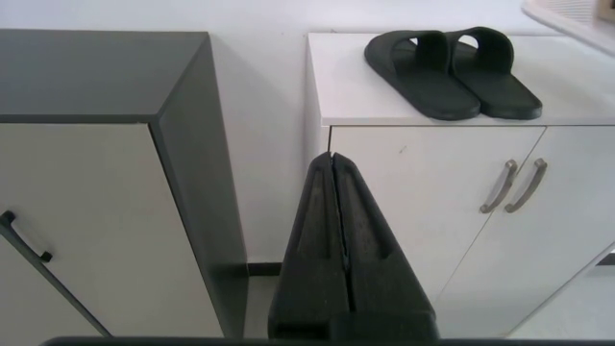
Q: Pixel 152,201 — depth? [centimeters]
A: About 44.0 centimeters.
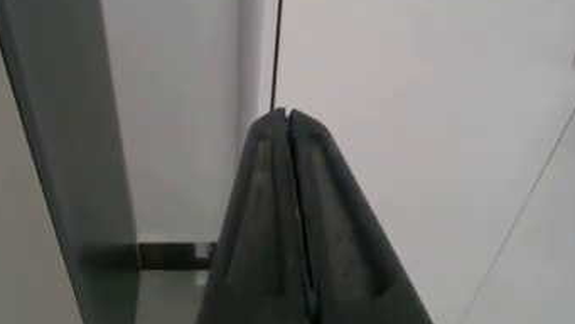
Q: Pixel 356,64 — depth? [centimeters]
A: About 44.3 centimeters.
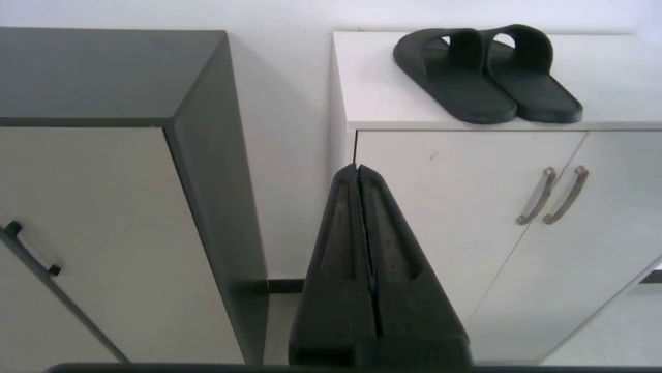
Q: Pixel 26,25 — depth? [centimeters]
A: About 56.4 centimeters.
